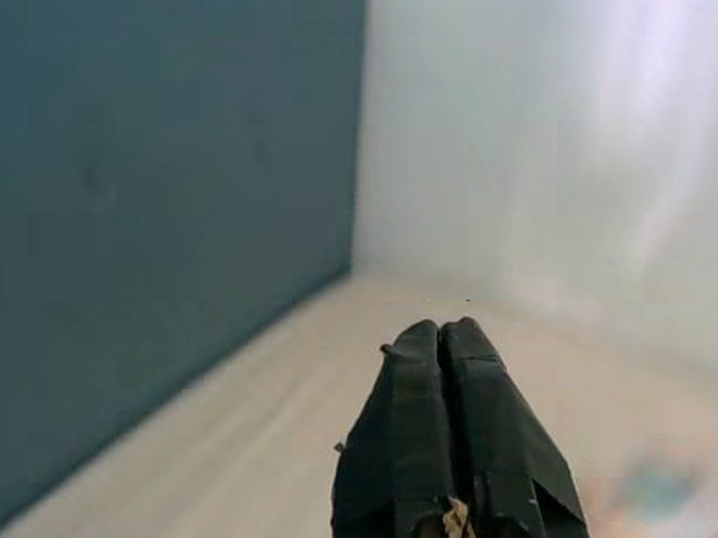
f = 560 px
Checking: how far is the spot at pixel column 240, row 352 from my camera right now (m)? It's about 0.740m away.
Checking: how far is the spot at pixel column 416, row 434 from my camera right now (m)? It's about 0.072m away.
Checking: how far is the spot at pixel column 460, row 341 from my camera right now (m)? It's about 0.092m away.
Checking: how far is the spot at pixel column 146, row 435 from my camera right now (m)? It's about 0.606m away.
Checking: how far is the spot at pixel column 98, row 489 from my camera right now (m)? It's about 0.558m away.
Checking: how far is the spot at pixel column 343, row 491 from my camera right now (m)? It's about 0.069m away.
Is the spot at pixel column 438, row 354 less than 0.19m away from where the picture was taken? Yep
